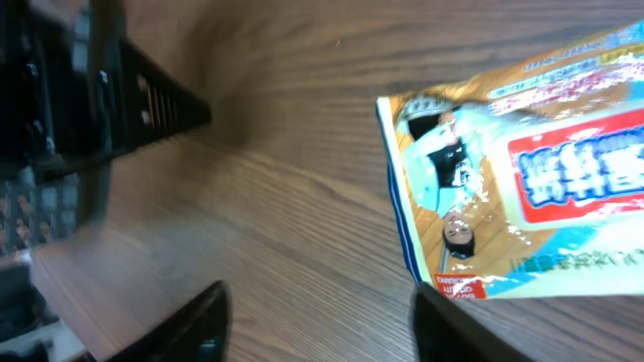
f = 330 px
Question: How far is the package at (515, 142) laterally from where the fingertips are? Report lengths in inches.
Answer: 4.5 inches to the right

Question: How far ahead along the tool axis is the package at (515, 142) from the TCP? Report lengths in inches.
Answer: Approx. 4.4 inches

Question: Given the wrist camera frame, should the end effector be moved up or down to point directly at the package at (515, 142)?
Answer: Up

